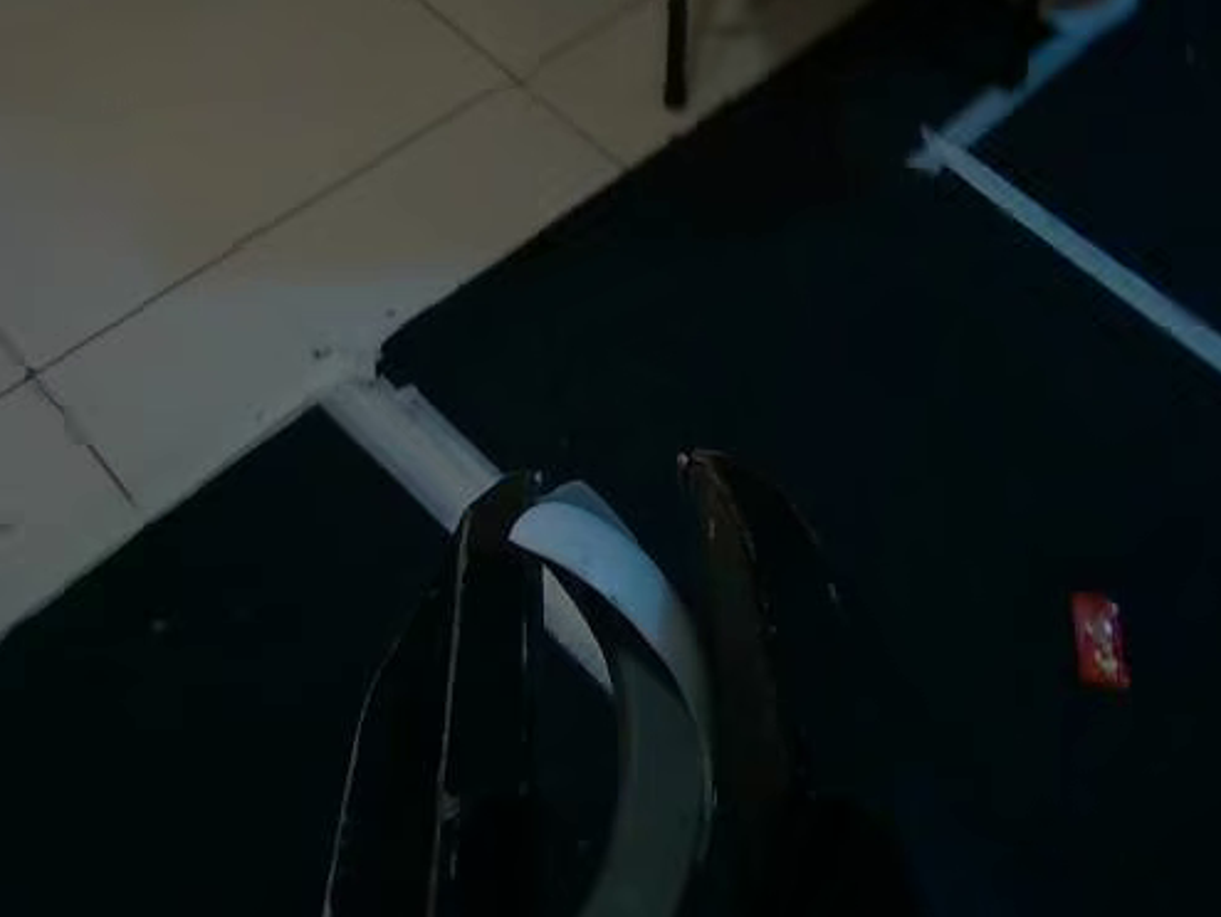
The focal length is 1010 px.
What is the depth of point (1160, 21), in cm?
114.8
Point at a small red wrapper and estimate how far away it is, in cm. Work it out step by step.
Location: (1101, 638)
Endpoints: (1094, 592), (1105, 690)
Apparent span = √((1105 - 1094)² + (690 - 592)²) = 99 px
Real span ≈ 7.2 cm
Distance from the camera = focal length × real span / apparent span = 1010 × 7.2 / 99 = 73.5 cm
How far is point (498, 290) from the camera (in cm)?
87.8
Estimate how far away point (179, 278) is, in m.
0.879
